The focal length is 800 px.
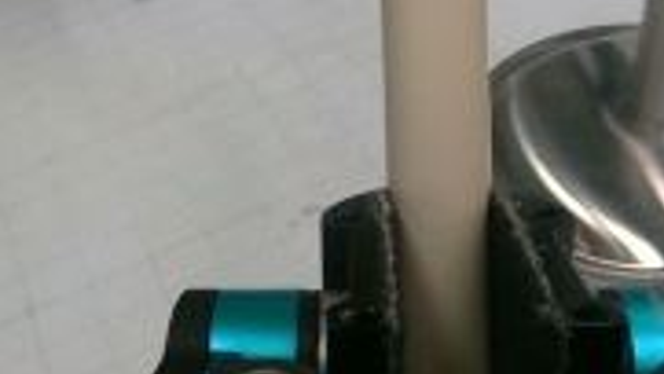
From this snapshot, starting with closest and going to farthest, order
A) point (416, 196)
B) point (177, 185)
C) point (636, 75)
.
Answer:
point (416, 196)
point (636, 75)
point (177, 185)

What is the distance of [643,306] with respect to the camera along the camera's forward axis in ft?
0.26

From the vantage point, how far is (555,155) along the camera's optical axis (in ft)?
1.01

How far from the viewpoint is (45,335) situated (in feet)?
0.95

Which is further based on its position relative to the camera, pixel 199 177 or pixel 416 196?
pixel 199 177

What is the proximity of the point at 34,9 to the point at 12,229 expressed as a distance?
0.542 ft

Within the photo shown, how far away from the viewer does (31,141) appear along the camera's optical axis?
367mm

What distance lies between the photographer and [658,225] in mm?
278

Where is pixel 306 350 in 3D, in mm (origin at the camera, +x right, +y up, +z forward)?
(-2, -16, 79)

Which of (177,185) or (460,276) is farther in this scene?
(177,185)

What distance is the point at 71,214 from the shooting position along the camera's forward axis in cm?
33.1

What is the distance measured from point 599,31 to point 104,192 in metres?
0.23

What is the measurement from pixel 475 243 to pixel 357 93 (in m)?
0.26

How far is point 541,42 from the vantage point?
361 millimetres

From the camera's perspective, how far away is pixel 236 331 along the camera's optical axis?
0.08 metres

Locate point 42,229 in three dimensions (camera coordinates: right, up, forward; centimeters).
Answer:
(-11.7, -1.8, 32.8)

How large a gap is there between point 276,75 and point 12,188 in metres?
0.13

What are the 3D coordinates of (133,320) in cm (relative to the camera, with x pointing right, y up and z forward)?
(-7.1, -4.9, 28.9)

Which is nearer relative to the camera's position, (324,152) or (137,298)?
(137,298)

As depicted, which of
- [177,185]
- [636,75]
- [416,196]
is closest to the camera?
[416,196]

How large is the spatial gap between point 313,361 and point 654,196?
240mm

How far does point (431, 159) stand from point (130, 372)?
20.6cm

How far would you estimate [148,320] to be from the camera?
28.8 cm
